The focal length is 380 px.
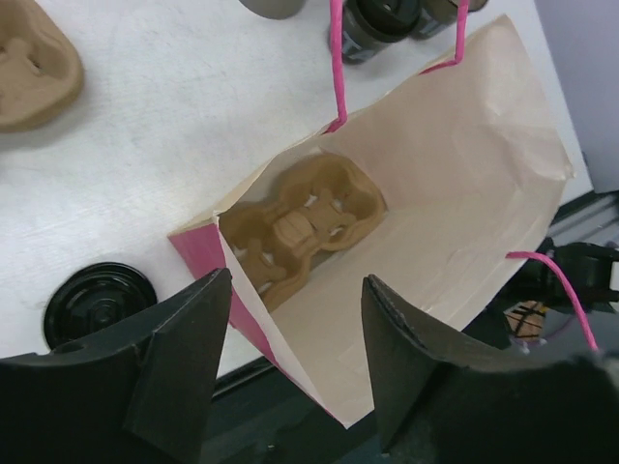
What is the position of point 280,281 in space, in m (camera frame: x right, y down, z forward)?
(-0.029, 0.049, 0.410)

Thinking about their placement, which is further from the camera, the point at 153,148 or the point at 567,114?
the point at 567,114

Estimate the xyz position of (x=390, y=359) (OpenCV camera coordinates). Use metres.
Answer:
(0.021, 0.031, 0.096)

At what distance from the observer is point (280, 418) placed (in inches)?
16.85

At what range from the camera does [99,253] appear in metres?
0.373

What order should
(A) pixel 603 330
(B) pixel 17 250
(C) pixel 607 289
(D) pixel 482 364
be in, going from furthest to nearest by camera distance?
(A) pixel 603 330
(C) pixel 607 289
(B) pixel 17 250
(D) pixel 482 364

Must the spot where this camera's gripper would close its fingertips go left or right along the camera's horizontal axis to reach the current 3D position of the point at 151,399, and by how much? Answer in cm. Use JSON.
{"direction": "left", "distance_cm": 2.7}

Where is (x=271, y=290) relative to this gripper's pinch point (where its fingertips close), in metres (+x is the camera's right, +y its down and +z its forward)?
(-0.033, 0.040, 0.255)

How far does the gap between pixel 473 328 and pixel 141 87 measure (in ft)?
1.712

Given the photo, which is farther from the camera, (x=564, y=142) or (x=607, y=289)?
(x=564, y=142)

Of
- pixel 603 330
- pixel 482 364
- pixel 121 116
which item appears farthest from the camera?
pixel 603 330

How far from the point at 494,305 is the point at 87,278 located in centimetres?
52.1

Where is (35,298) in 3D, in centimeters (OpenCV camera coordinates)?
(-25.4, 5.8, 35.1)

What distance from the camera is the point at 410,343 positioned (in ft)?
0.260

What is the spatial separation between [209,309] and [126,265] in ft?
0.992

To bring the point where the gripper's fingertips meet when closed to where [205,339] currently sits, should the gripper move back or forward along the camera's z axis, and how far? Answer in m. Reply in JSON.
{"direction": "back", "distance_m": 0.033}

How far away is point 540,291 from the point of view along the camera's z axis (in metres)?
0.495

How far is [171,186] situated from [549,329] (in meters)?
0.605

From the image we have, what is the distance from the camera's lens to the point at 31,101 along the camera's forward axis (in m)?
0.310

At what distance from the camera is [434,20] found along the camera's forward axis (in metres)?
0.482

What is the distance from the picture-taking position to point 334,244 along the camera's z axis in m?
0.427

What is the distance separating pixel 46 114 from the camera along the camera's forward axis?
322 mm

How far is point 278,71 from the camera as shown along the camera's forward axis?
45.8 centimetres

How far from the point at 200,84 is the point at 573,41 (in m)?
0.657

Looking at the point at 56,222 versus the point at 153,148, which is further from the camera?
the point at 153,148

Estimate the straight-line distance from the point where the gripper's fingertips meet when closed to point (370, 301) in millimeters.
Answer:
36

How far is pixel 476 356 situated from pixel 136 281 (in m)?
0.348
